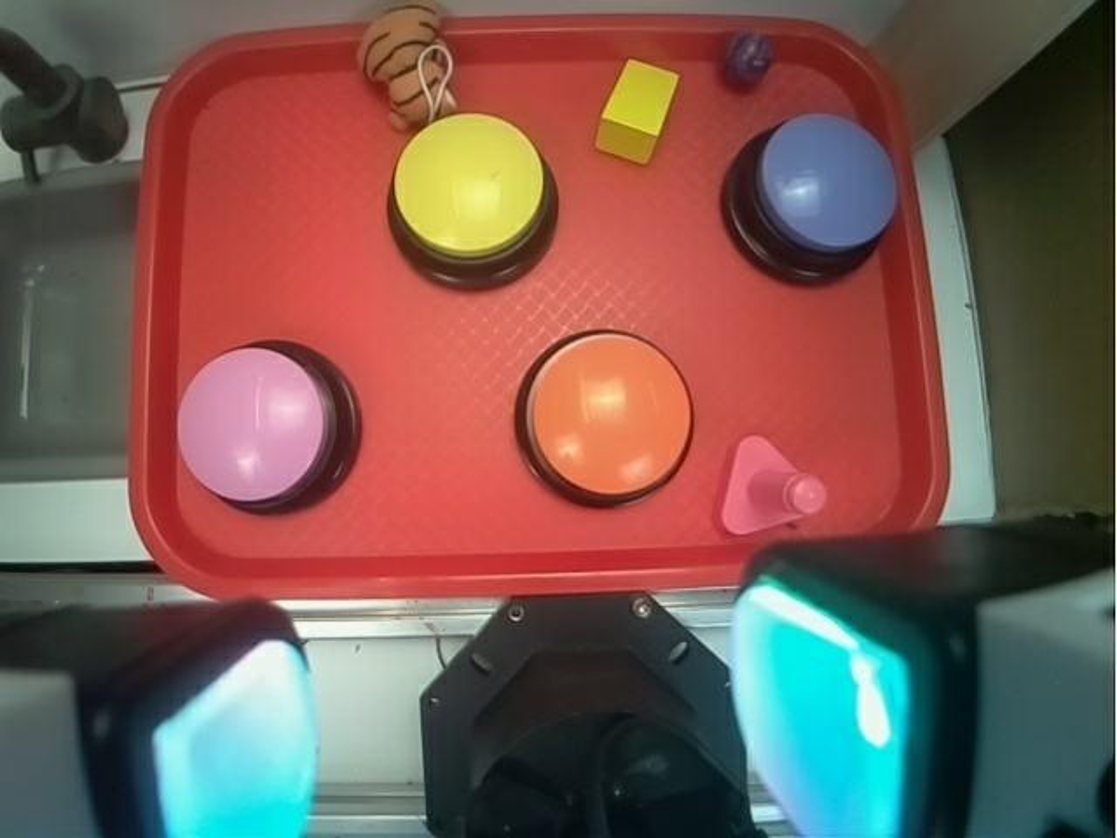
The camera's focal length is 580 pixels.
Could you tell me whether the pink button seen at 253,423 would fit into a gap 5.7 in wide? True or false?
Answer: True.
distance from camera to the pink button seen at 253,423?
Answer: About 10.0 in.
